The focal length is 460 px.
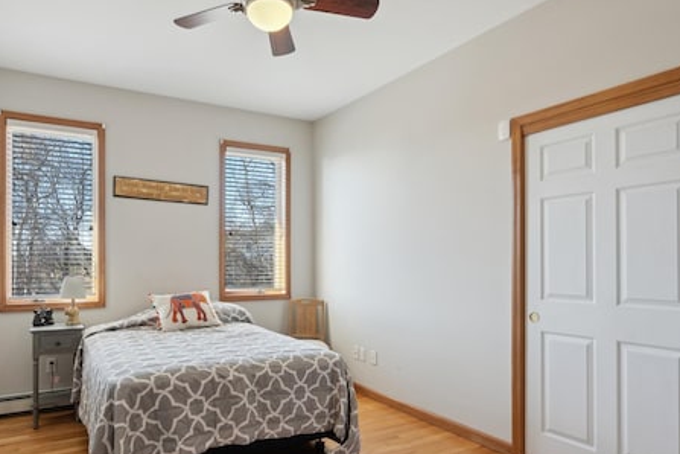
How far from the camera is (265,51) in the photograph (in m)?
3.46

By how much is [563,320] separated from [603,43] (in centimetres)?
153

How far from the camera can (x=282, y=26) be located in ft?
7.89

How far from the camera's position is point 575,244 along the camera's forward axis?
9.24 feet

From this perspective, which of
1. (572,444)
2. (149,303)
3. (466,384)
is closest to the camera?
(572,444)

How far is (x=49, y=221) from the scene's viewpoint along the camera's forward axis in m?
3.70

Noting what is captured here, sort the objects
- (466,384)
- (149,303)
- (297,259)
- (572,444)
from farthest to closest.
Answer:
(297,259) > (149,303) > (466,384) > (572,444)

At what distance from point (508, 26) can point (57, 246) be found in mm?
3796

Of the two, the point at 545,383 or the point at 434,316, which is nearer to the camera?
the point at 545,383

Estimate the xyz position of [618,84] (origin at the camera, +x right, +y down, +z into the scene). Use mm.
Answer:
(1435, -730, 2668)

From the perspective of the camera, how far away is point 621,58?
8.75ft

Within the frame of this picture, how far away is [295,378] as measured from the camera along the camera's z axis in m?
2.64

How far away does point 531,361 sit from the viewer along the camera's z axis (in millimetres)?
2979

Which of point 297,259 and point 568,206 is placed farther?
point 297,259

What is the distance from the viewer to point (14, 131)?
3.63 meters

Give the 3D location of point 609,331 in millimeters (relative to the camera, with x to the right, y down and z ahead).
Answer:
(1436, 572, 2640)

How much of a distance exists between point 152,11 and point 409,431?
3.34 meters

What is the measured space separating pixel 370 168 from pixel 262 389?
2.45 m

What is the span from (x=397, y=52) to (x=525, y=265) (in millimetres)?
1793

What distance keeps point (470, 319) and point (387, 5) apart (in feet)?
6.96

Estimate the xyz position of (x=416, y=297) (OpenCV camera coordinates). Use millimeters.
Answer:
(599, 581, 3800)

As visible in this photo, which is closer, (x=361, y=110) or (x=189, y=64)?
(x=189, y=64)

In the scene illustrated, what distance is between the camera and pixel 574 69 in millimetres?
2883
